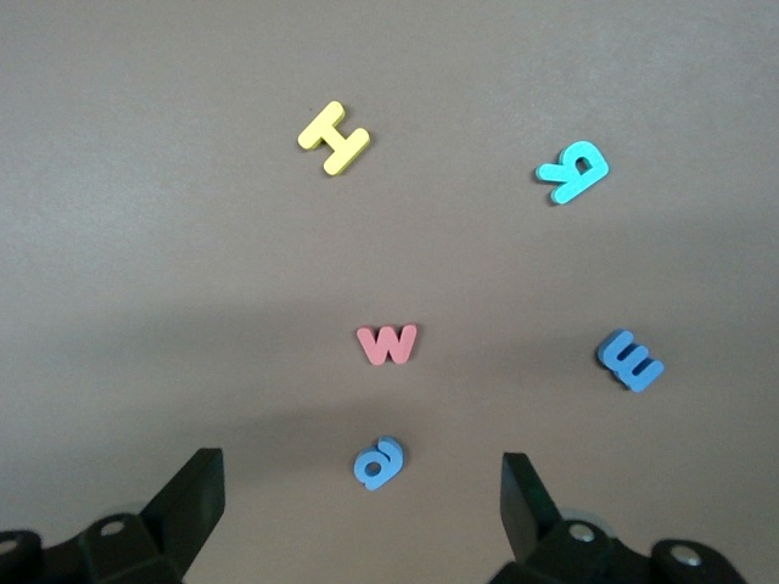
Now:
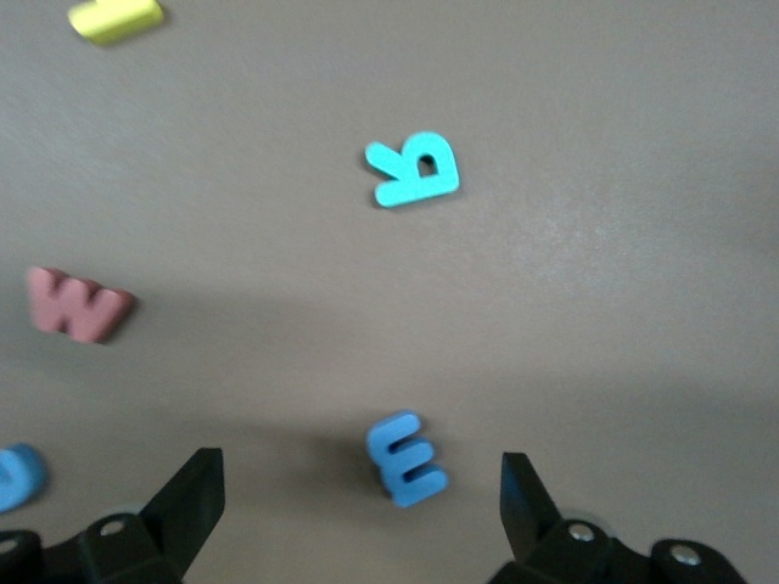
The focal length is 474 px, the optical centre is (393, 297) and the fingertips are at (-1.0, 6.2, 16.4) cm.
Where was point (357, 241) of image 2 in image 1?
[549, 232]
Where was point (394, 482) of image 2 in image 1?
[628, 377]
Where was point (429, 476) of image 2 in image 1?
[650, 366]
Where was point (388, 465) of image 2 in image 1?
[621, 368]
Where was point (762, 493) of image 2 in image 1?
out of view
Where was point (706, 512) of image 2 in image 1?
out of view
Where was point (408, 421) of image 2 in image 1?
[625, 336]
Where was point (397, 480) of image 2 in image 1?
[630, 376]
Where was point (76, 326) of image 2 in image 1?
[395, 355]
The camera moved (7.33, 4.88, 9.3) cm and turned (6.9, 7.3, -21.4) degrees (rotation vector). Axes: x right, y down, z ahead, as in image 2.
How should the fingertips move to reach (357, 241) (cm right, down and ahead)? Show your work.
Match in image 1: (549, 232)
Lens distortion: small
Without the rotation = (549, 232) rotated by (-6.9, -7.3, 21.4) degrees = (487, 338)
Disparity in x = 487 - 357 = 130 px
Pixels from centre = 487 - 393 = 94 px
Depth = (focal length * move right - pixels from centre * move ahead) / disparity = (474 * 7.33 - 94 * 9.3) / 130 = (3474.42 - 874.2) / 130 = 2600.22 / 130 = 20.0 cm
Right of the camera = (x - centre x) * depth / focal length = (357 - 393) * 20.0 / 474 = -1.5 cm
Down from the camera = (y - centre y) * depth / focal length = (241 - 297) * 20.0 / 474 = -2.4 cm
Offset = (right, down, depth) - fingertips = (-1.5, -2.4, 20.0) - (-1.0, 6.2, 16.4) = (-0.5, -8.6, 3.6) cm
Is that point where the fingertips would close? no
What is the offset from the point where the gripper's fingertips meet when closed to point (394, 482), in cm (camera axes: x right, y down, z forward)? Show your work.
Match in image 1: (628, 377)
Lens distortion: small
Without the rotation = (628, 377) rotated by (-6.9, -7.3, 21.4) degrees = (511, 500)
Disparity in x = 511 - 394 = 117 px
Pixels from centre = 511 - 393 = 118 px
Depth = (focal length * move right - pixels from centre * move ahead) / disparity = (474 * 7.33 - 118 * 9.3) / 117 = (3474.42 - 1097.4) / 117 = 2377.02 / 117 = 20.3 cm
Right of the camera = (x - centre x) * depth / focal length = (394 - 393) * 20.3 / 474 = 0.0 cm
Down from the camera = (y - centre y) * depth / focal length = (482 - 297) * 20.3 / 474 = 7.9 cm
Offset = (right, down, depth) - fingertips = (0.0, 7.9, 20.3) - (-1.0, 6.2, 16.4) = (1.0, 1.7, 3.9) cm
Is that point where the fingertips would close? no
